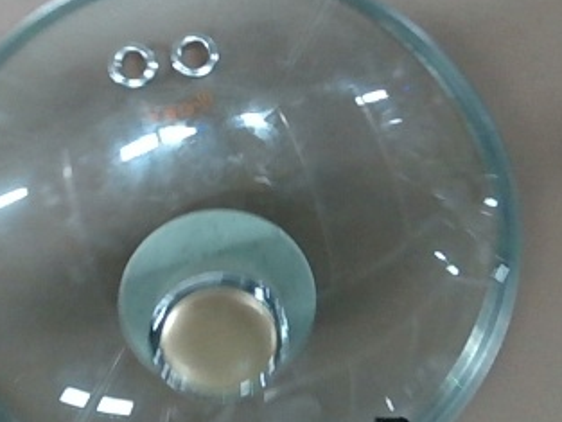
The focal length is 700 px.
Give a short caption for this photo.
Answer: A round, clear glass lid with a shiny knob, seen from above.
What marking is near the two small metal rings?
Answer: There is a faint, blurry orange-red marking just below them.
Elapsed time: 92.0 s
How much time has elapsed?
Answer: The elapsed time is 92.0 s.
Looking at this photo, what's the depth of the spot at pixel [52, 0]? Use centimeters. Round it. Format: JSON
Answer: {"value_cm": 23}
What's the distance to the lid seen at [209, 146] from the camera position? Use centimeters. Round it. Format: JSON
Answer: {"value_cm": 26}
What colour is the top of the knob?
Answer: The top of the knob is a golden beige.
distance camera the spot at pixel [180, 300]
Use centimeters. Round it. Format: JSON
Answer: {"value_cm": 22}
Find the depth of the spot at pixel [372, 403]. Use centimeters. Round it. Format: JSON
Answer: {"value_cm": 30}
